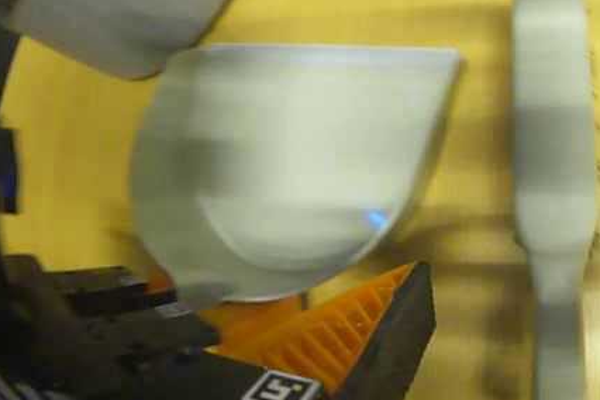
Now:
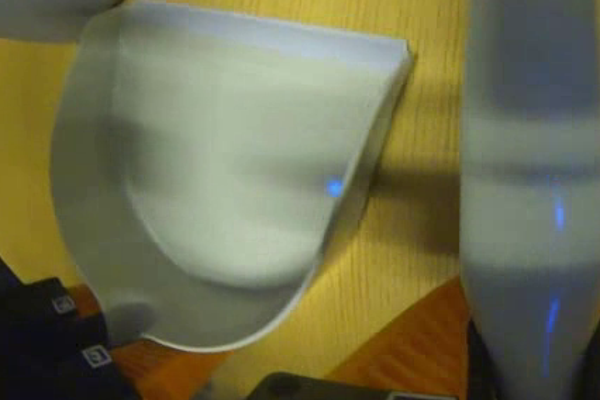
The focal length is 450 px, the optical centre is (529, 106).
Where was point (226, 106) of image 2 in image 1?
[303, 116]
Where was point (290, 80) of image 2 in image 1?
[365, 94]
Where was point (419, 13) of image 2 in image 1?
[465, 45]
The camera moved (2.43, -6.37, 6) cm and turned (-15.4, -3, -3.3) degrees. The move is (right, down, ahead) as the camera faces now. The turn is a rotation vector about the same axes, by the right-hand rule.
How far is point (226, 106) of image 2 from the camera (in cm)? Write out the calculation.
Match in image 1: (303, 116)
Lens distortion: too large to triangulate
Estimated depth ~ 17.3 cm
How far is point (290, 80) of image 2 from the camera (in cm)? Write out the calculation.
Match in image 1: (365, 94)
Lens distortion: too large to triangulate
Estimated depth ~ 17.2 cm
